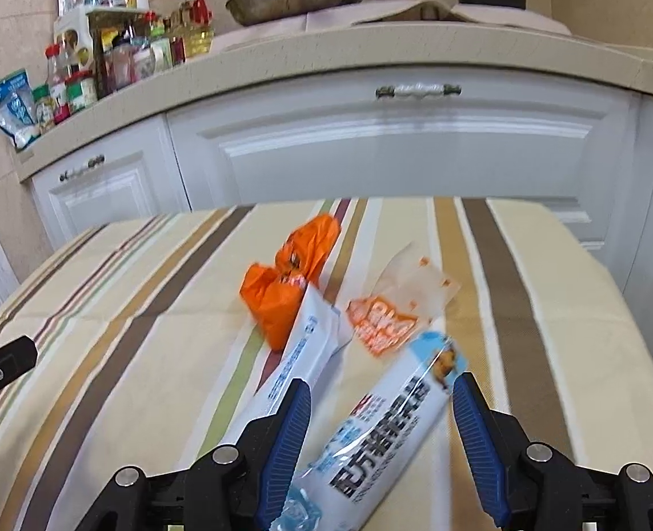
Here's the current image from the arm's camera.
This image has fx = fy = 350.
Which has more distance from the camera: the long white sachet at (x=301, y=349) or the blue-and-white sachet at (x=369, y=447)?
the long white sachet
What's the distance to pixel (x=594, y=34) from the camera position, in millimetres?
roughly 551 millimetres
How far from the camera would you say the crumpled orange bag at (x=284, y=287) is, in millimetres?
roughly 208 millimetres
